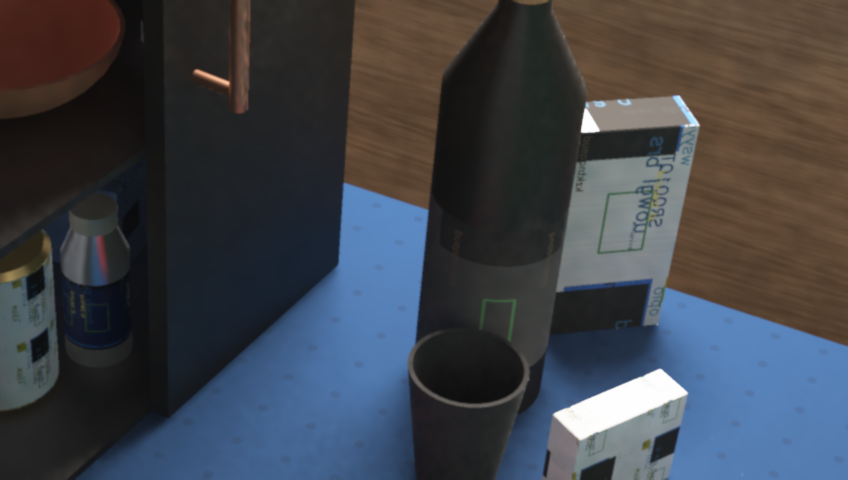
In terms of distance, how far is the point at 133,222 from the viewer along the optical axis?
1.19 meters

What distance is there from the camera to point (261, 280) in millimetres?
1125

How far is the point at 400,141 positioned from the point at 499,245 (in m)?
0.61

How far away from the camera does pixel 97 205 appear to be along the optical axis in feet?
3.48

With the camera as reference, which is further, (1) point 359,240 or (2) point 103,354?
(1) point 359,240

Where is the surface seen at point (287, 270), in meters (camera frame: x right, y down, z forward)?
(-0.094, 0.021, 1.155)

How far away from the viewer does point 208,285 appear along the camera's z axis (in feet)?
3.48

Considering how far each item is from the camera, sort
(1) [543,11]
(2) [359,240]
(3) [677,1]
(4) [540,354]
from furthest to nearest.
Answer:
(3) [677,1] → (2) [359,240] → (4) [540,354] → (1) [543,11]

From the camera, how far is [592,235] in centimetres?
113.8

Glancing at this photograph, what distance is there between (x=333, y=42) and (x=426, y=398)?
9.88 inches

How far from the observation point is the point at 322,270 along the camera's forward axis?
1205 mm

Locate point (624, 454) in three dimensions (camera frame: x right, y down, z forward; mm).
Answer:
(123, 132, 1030)

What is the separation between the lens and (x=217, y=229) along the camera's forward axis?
1.05m

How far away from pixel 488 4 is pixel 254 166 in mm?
498

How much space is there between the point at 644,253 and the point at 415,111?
1.579 ft

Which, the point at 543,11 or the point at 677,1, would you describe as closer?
the point at 543,11

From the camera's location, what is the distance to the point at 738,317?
121.9 centimetres
